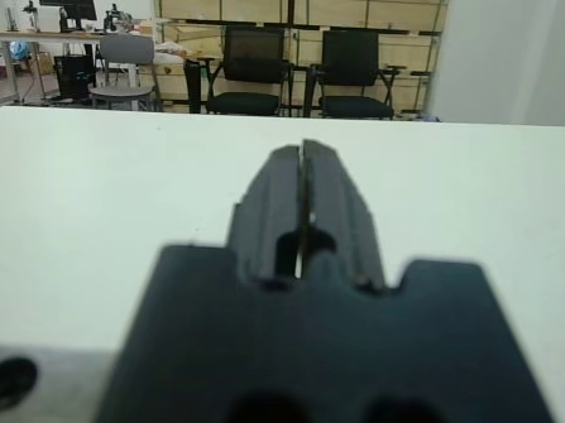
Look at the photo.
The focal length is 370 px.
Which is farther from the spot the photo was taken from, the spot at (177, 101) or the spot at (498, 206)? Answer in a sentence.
Seen from the camera, of the spot at (177, 101) and the spot at (498, 206) the further one is the spot at (177, 101).

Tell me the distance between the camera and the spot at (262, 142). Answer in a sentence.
The spot at (262, 142) sits 53.2 cm from the camera.

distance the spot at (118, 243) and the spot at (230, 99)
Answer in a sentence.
The segment joining the spot at (118, 243) and the spot at (230, 99) has a length of 258.4 cm.

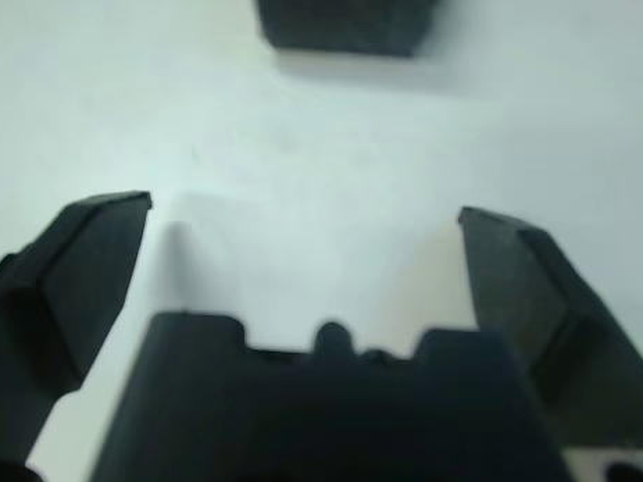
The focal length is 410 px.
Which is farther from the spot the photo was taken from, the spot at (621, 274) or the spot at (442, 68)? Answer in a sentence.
Seen from the camera, of the spot at (621, 274) and the spot at (442, 68) the further one is the spot at (442, 68).

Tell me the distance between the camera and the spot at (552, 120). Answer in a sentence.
The spot at (552, 120) sits 13.4 cm from the camera.

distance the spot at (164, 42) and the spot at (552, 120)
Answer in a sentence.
The segment joining the spot at (164, 42) and the spot at (552, 120) has a length of 13.7 cm.

